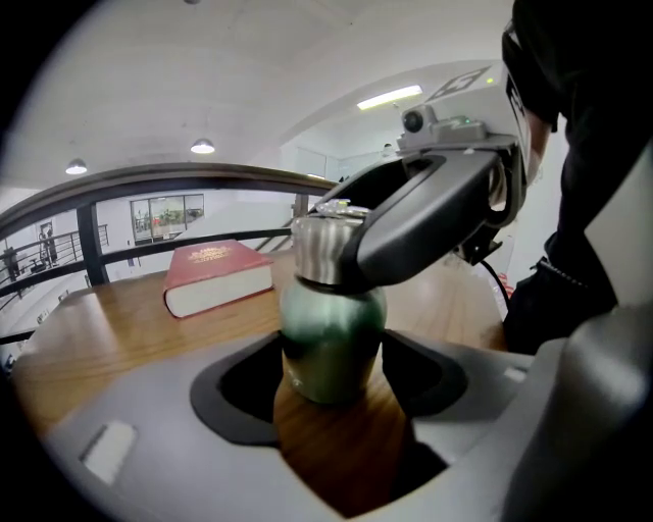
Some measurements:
Do you see a green travel cup anywhere?
Answer: yep
What distance is the surface at x=360, y=117 from the camera at, in feet? Tell me briefly.
Answer: The distance between the lens and the surface at x=360, y=117 is 8.9ft.
What's the z-distance of the surface at x=261, y=340 from the camera, in feet? Tell me briefly.
Answer: The distance between the lens and the surface at x=261, y=340 is 0.2ft.
